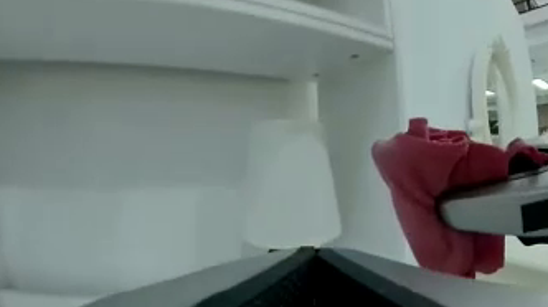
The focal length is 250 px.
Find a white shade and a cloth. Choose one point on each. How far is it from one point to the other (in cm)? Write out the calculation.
White shade: pixel (291, 193), depth ≈ 32.3 cm
Cloth: pixel (423, 164), depth ≈ 15.2 cm
Offset in the image plane ≈ 11.5 cm
Depth offset = 32.3 - 15.2 = 17.1 cm
Distance = √(offset in the image plane² + depth offset²) = √(11.5² + 17.1²) = 20.6 cm
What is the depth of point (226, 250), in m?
0.46
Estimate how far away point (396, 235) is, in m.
0.35
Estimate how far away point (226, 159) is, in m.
0.48
